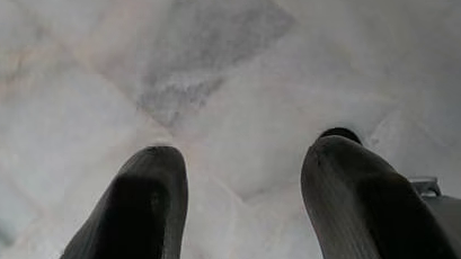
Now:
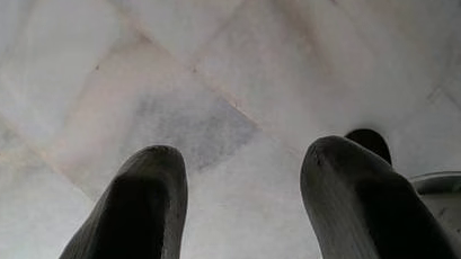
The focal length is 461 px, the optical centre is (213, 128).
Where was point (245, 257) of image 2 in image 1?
[277, 149]
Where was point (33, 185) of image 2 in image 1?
[63, 81]
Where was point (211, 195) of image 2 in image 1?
[245, 88]
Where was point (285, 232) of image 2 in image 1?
[319, 124]
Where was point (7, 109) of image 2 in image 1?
[40, 6]
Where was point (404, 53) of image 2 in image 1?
out of view
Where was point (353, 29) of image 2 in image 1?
out of view
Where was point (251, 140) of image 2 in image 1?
[288, 32]
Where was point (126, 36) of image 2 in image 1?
out of view
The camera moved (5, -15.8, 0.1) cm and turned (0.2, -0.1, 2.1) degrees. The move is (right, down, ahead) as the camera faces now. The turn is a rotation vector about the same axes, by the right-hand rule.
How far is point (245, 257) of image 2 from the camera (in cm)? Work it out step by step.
Match in image 1: (277, 149)
Lens distortion: small
With the camera's turn undone = (277, 149) rotated by (-0.2, 0.1, -2.1) degrees = (279, 148)
Parallax in y = 148 - 257 = -109 px
Pixels from centre = 148 - 128 = 20 px
Depth = (focal length * move down - pixels from centre * move ahead) / parallax = (461 * (-15.8) - 20 * 0.1) / (-109) = (-7283.8 - 2) / (-109) = -7285.8 / (-109) = 66.8 cm
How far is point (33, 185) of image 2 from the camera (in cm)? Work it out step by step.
Match in image 1: (63, 81)
Lens distortion: small
With the camera's turn undone = (63, 81) rotated by (-0.2, 0.1, -2.1) degrees = (62, 88)
Parallax in y = 88 - 185 = -97 px
Pixels from centre = 88 - 128 = -40 px
Depth = (focal length * move down - pixels from centre * move ahead) / parallax = (461 * (-15.8) - (-40) * 0.1) / (-97) = (-7283.8 - (-4)) / (-97) = -7279.8 / (-97) = 75.0 cm
